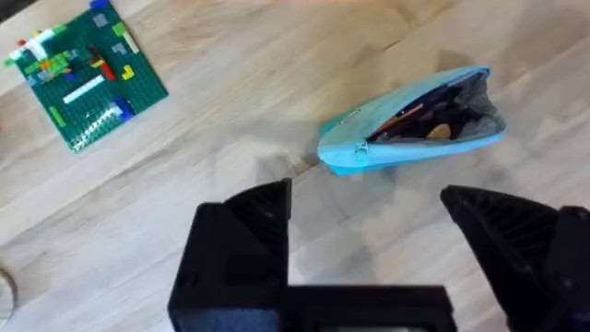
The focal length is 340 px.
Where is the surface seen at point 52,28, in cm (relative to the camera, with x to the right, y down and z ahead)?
(-34.6, -20.4, 48.4)

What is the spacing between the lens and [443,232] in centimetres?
48.8

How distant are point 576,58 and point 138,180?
25.99 inches

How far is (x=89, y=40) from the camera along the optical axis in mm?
481

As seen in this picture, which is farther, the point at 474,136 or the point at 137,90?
the point at 137,90

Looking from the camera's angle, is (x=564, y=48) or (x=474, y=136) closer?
(x=474, y=136)

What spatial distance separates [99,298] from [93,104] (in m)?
0.279

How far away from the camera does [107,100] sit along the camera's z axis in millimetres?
482

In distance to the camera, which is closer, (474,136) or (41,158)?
(474,136)

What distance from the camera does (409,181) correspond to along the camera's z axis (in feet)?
1.601

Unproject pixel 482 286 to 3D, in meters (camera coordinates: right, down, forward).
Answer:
(0.277, 0.170, 0.489)

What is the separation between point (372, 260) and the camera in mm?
487

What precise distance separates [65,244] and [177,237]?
16.2 centimetres

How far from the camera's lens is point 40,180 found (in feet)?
1.597

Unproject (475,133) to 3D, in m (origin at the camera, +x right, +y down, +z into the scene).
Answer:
(0.235, -0.047, 0.432)

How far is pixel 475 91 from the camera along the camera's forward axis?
0.453m

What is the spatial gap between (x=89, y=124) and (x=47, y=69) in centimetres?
8.4

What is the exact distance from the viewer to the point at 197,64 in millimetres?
484

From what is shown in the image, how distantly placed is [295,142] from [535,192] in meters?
0.357

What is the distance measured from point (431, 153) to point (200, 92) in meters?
0.326

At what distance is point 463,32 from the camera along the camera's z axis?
0.488 m
